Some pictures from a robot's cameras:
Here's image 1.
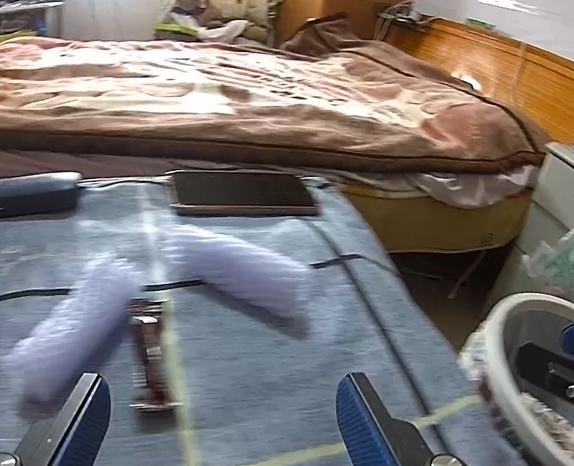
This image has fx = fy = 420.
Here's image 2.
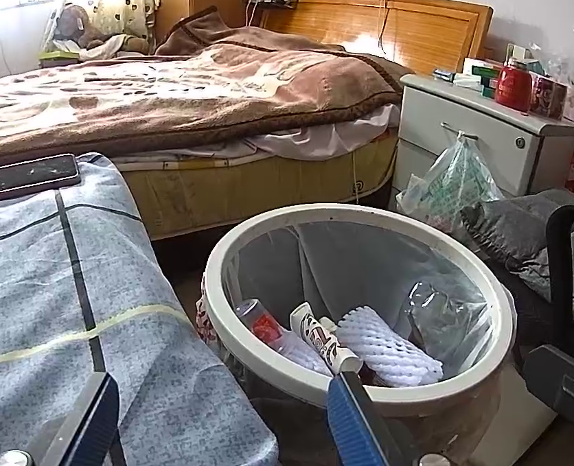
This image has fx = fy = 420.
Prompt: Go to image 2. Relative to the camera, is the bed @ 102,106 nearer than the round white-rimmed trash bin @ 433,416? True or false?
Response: False

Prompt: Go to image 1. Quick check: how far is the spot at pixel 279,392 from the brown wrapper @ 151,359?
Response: The 3D distance between the spot at pixel 279,392 and the brown wrapper @ 151,359 comes to 8.1 cm.

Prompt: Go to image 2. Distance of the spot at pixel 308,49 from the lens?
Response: The z-distance from the camera to the spot at pixel 308,49 is 154.7 cm.

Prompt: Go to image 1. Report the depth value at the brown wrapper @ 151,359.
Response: Along the camera's viewing axis, the brown wrapper @ 151,359 is 23.8 cm out.

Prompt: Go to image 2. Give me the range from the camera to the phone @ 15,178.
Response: The z-distance from the camera to the phone @ 15,178 is 41.7 cm.

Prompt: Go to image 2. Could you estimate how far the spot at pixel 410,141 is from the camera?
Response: The spot at pixel 410,141 is at a depth of 100.6 cm.

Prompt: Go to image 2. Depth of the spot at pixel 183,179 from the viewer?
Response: The spot at pixel 183,179 has a depth from the camera of 84.4 cm.

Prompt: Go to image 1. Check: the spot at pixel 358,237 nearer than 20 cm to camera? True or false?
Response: False

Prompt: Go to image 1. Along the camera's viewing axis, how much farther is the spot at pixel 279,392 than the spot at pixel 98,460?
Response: The spot at pixel 279,392 is farther from the camera than the spot at pixel 98,460 by 6.6 cm.

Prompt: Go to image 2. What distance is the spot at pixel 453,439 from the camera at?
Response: The depth of the spot at pixel 453,439 is 27.4 cm.

